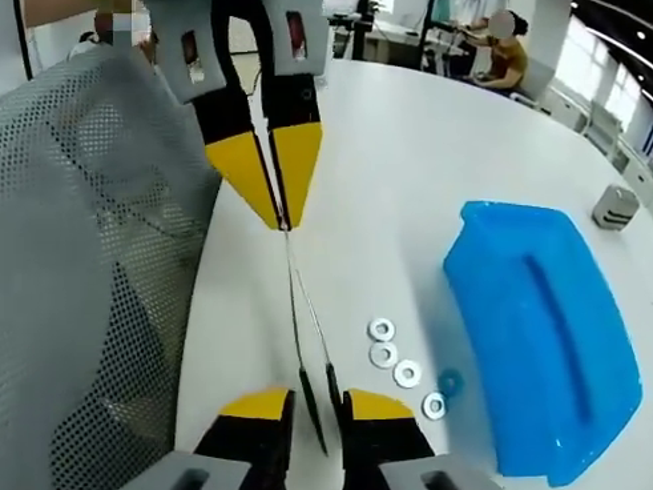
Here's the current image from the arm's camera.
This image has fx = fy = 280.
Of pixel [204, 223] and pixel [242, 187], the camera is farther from pixel [204, 223].
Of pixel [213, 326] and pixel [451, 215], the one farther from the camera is pixel [451, 215].
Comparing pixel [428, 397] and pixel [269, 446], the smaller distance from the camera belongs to pixel [269, 446].
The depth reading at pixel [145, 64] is 5.8 in.
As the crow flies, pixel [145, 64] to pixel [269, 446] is 9.5 in.
